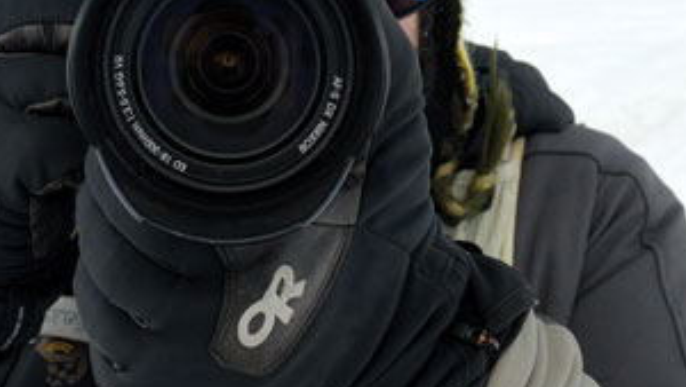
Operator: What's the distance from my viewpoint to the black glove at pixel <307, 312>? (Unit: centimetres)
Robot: Its depth is about 40 centimetres.
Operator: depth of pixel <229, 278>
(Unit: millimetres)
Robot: Approximately 399 millimetres.
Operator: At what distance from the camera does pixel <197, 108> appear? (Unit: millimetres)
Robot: About 412 millimetres.
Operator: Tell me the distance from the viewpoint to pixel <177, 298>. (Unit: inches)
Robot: That's 15 inches.
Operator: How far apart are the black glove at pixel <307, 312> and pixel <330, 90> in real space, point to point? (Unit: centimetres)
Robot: Best guess: 7 centimetres.
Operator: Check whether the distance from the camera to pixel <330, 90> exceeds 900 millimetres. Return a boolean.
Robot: False
